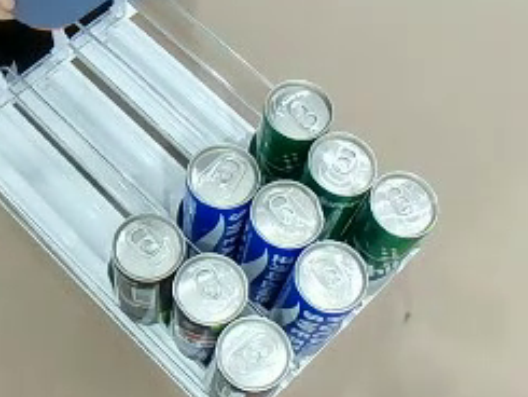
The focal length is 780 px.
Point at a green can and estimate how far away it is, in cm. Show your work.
Position in the image: (397, 214)
Edge pixels: (366, 203), (419, 245)
Size in the image = √((419 - 366)² + (245 - 203)²) = 68 px
Actual size ≈ 4.8 cm
Distance = focal length × actual size / size in the image = 780 × 4.8 / 68 = 55.1 cm
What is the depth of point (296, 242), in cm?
52.3
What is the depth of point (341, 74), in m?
0.73
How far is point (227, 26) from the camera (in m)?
0.74
